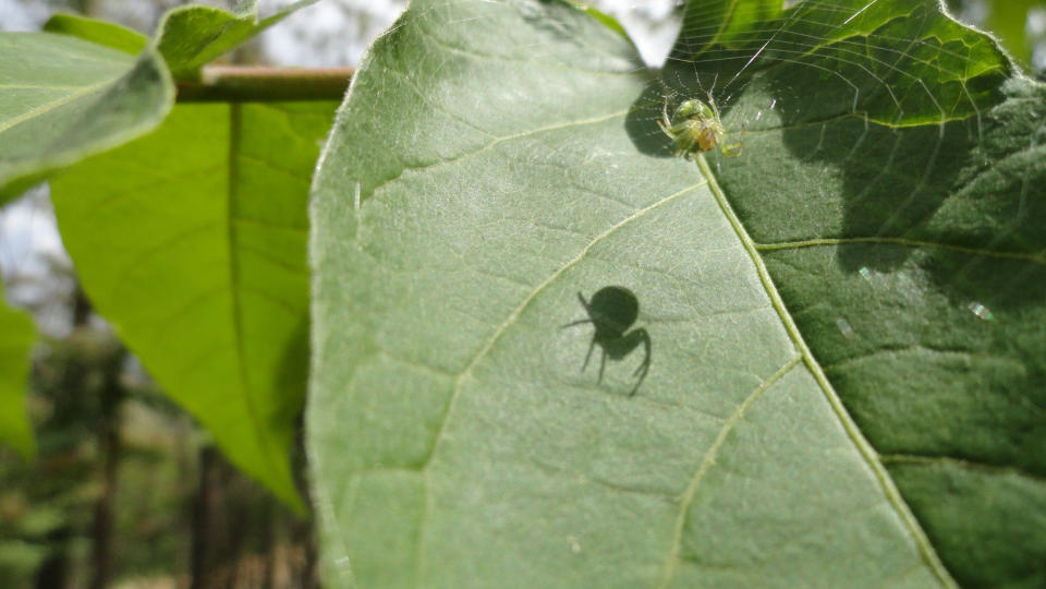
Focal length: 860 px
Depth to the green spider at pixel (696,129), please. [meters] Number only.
0.09

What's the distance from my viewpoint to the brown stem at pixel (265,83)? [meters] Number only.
0.10

